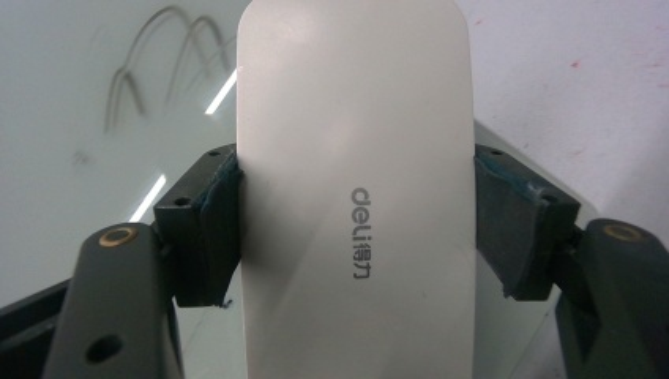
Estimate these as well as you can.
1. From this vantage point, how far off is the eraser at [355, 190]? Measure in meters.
0.090 m
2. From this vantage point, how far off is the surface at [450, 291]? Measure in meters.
0.091 m
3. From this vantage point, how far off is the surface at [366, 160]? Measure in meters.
0.090 m
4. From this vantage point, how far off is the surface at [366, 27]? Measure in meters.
0.090 m
